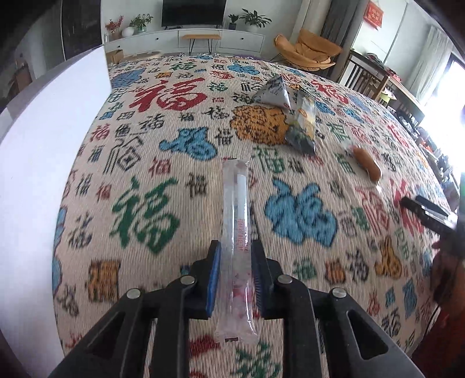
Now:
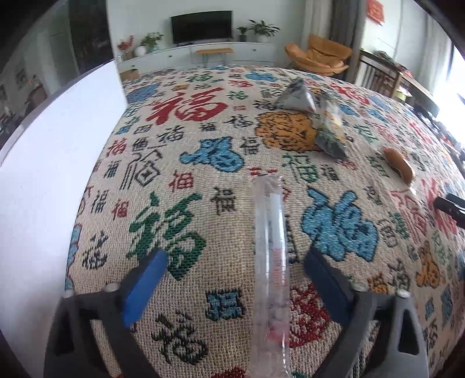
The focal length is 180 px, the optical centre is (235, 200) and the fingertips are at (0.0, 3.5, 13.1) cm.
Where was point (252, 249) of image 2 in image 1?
[220, 228]
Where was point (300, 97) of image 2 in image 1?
[277, 94]
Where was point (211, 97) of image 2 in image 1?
[192, 87]
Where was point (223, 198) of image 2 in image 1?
[196, 183]
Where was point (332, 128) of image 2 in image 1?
[303, 124]
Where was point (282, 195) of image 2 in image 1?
[249, 182]
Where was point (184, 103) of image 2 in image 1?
[166, 92]
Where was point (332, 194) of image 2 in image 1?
[295, 185]
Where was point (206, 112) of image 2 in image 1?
[186, 101]
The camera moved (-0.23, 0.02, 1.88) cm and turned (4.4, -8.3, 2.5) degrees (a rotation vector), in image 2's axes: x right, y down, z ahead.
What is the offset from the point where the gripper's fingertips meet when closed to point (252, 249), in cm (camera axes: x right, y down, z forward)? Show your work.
Match in image 1: (220, 228)
Lens distortion: small
Without the rotation = (220, 228) rotated by (-4.4, 8.3, -2.5) degrees = (248, 242)
Parallax in y = 242 − 249 = -7 px, too small to triangulate
Estimated depth ≈ 11.8 cm
Right of the camera = (x − centre x) × depth / focal length = (252 − 235) × 11.8 / 180 = 1.1 cm
Down from the camera = (y − centre y) × depth / focal length = (249 − 200) × 11.8 / 180 = 3.2 cm
Offset = (right, down, depth) − fingertips = (1.1, 3.2, 11.8) − (0.0, 3.5, 13.1) = (1.1, -0.3, -1.3) cm
Is that point where the fingertips would close? yes
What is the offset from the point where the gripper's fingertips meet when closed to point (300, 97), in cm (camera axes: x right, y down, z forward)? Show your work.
Match in image 1: (277, 94)
Lens distortion: too large to triangulate
Estimated depth ≈ 21.1 cm
Right of the camera ≈ 9.1 cm
Down from the camera ≈ -14.4 cm
Offset = (right, down, depth) − fingertips = (9.1, -14.4, 21.1) − (0.0, 3.5, 13.1) = (9.1, -17.9, 8.0) cm
Is that point where the fingertips would close? no
